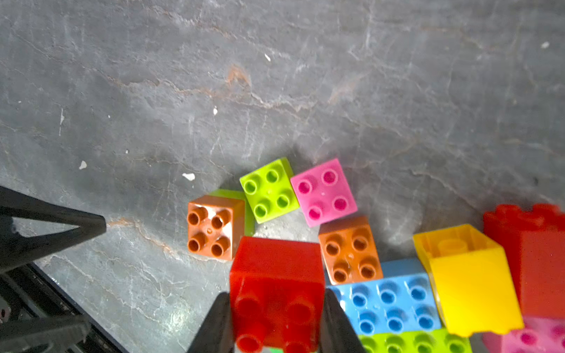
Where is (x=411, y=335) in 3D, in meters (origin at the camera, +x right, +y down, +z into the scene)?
(0.076, 0.088, 0.145)

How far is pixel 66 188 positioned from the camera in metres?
0.225

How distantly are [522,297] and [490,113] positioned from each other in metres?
0.088

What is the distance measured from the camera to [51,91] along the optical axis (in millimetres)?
212

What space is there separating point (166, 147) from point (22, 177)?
18.9cm

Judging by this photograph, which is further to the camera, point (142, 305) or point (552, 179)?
point (142, 305)

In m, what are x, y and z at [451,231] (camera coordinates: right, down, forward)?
(0.099, 0.030, 0.143)

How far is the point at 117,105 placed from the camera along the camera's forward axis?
0.195 meters

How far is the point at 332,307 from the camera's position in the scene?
0.083 meters

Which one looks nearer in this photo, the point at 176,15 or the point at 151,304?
the point at 176,15

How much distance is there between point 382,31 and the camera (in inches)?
5.52

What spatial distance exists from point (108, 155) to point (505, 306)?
0.945 ft

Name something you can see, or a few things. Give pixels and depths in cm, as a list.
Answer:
- longer blue brick [388,300]: 14.3 cm
- red brick [277,297]: 7.8 cm
- yellow brick [468,279]: 12.2 cm

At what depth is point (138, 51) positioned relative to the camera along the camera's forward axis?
183mm

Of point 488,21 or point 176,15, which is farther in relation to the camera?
point 176,15

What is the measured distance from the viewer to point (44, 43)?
0.675 ft

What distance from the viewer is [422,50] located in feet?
0.450

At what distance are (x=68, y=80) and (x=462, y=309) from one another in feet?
1.084
